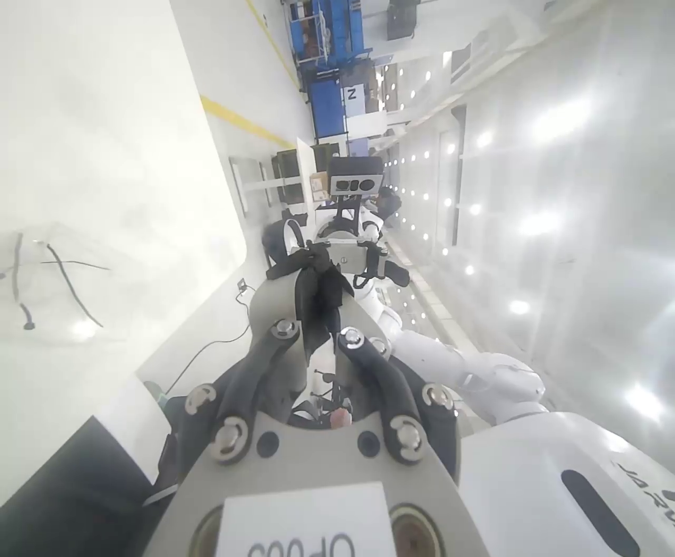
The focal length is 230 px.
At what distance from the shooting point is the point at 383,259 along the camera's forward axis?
27.5 centimetres

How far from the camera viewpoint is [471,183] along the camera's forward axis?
5.094 m

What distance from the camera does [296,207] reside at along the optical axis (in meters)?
3.260

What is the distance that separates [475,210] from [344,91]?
12.502 feet

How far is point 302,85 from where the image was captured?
16.013 ft

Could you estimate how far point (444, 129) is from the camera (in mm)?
5691

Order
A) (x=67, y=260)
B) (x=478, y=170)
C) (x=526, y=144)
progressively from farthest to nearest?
(x=478, y=170), (x=526, y=144), (x=67, y=260)

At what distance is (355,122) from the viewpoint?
538.4 cm

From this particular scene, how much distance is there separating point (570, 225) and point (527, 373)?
4.527 metres

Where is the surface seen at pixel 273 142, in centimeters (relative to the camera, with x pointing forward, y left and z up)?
(300.3, 65.3, 171.4)

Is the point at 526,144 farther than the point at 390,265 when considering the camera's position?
Yes

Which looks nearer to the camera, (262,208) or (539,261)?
(262,208)

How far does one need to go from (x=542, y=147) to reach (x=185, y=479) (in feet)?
17.959

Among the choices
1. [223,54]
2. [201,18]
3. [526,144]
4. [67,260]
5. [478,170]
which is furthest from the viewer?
[478,170]

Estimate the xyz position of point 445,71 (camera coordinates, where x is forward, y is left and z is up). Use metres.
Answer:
(4.940, -2.549, 4.314)

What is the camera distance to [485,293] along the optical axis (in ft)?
16.677

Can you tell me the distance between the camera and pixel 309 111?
17.536 feet

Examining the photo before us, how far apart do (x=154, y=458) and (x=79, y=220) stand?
714 millimetres

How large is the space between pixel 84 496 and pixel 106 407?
0.530 feet

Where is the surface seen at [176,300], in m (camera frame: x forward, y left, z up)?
(0.378, 0.239, -0.038)

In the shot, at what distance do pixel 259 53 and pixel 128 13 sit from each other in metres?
3.411

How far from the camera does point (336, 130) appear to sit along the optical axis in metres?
5.342

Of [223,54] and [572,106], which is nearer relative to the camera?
[223,54]
